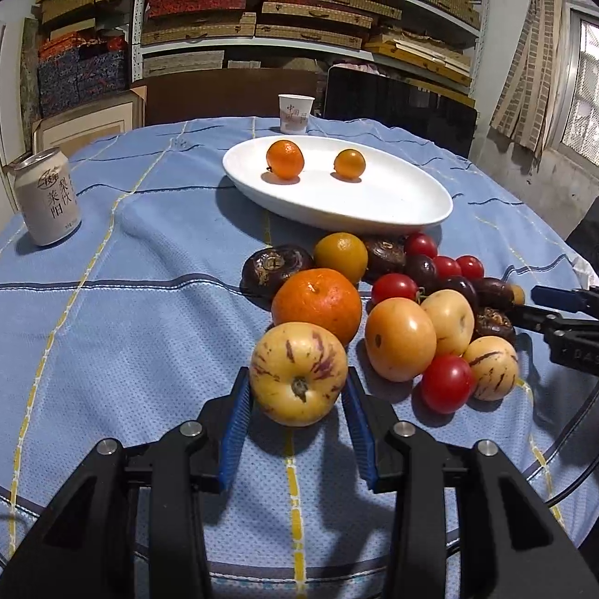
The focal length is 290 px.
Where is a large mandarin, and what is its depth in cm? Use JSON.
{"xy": [317, 304], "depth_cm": 13.4}
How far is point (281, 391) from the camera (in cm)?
9.9
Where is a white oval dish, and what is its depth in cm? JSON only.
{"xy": [394, 204], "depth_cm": 29.1}
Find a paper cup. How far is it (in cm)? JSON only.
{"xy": [295, 112], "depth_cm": 46.6}
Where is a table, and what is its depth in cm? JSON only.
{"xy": [92, 324], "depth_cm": 14.9}
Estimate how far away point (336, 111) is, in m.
1.139
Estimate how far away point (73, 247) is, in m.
0.203
